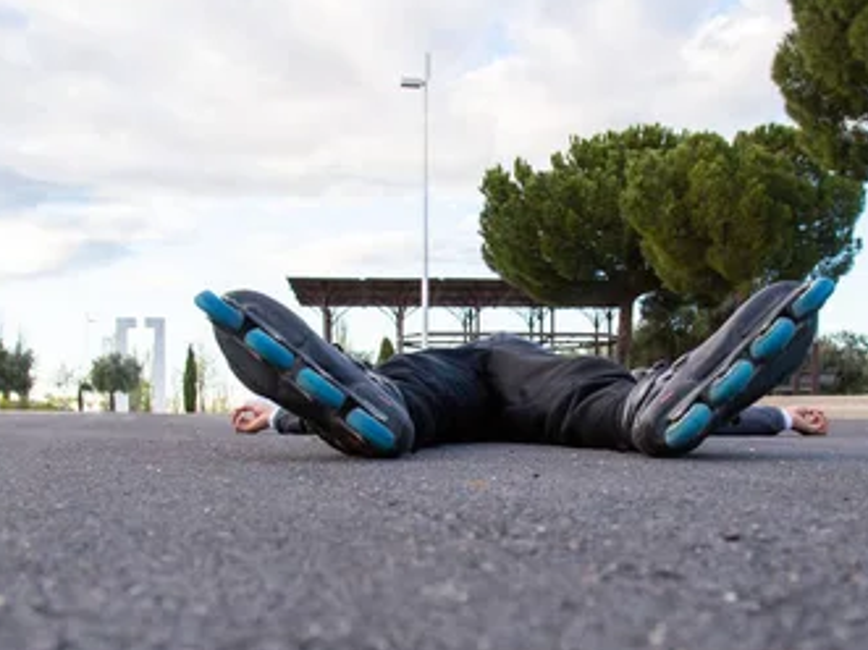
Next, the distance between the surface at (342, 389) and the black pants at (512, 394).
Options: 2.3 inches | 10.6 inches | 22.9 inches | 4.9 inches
22.9 inches

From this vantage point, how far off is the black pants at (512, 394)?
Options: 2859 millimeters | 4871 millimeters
2859 millimeters

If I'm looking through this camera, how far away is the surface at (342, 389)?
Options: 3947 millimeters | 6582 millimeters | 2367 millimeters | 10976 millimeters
2367 millimeters

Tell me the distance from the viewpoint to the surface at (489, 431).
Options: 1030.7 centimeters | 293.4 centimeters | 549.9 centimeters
293.4 centimeters

